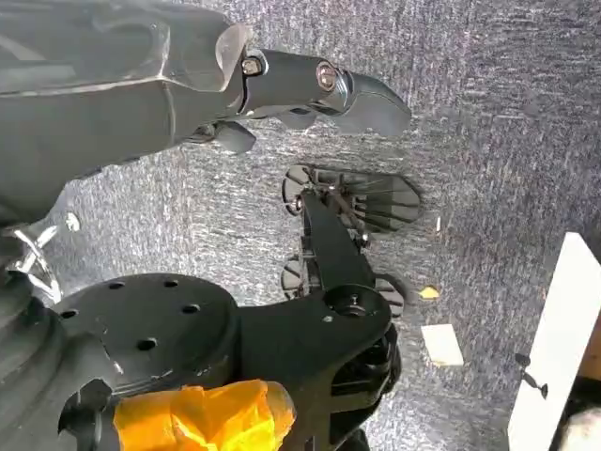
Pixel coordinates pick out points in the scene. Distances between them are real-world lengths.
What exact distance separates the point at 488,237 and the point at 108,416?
0.462m

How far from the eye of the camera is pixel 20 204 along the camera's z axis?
8.0 centimetres

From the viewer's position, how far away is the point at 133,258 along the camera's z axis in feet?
2.429

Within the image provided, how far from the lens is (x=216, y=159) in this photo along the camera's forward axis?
23.16 inches

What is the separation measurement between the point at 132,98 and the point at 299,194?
44.4 centimetres

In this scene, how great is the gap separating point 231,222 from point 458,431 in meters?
0.454

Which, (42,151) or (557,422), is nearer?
(42,151)

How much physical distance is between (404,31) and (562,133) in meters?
0.197

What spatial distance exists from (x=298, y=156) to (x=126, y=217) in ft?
1.169

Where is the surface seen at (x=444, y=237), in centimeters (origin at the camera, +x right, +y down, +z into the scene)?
(17.7, 1.4, 49.2)

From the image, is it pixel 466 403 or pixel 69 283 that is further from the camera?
pixel 69 283

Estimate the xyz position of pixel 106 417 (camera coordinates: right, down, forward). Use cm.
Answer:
(-4.7, 4.6, 9.7)

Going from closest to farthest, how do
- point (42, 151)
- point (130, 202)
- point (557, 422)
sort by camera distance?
point (42, 151)
point (557, 422)
point (130, 202)

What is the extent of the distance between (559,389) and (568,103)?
0.284m

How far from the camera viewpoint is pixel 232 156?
1.882 feet

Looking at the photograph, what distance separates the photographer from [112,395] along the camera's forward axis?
0.336 feet

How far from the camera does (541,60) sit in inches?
15.57

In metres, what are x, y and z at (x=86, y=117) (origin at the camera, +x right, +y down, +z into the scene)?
(-0.043, -0.021, 0.081)

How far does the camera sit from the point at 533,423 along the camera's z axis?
44.7 centimetres

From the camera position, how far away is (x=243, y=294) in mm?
665

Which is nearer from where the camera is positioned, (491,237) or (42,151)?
(42,151)

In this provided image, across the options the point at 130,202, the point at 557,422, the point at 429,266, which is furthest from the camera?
the point at 130,202

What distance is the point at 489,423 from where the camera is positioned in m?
0.549
